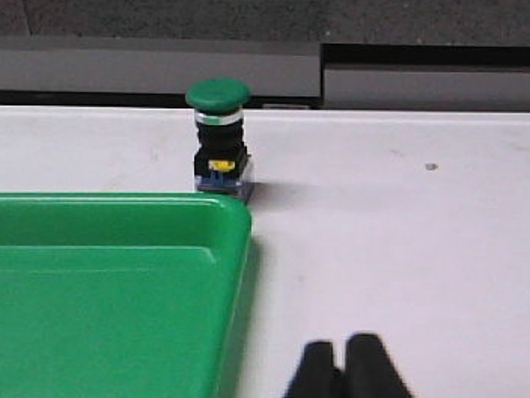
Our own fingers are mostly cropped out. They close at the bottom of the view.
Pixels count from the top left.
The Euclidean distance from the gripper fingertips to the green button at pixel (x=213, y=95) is 0.34 metres.
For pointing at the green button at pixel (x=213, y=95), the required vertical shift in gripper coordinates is down.
